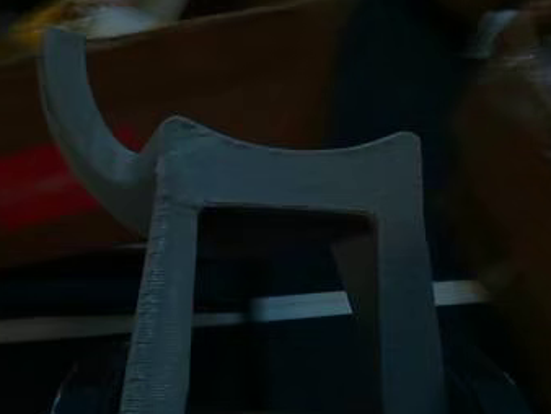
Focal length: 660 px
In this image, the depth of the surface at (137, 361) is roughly 73 mm.
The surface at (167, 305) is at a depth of 76 mm.
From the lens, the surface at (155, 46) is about 305 mm away.
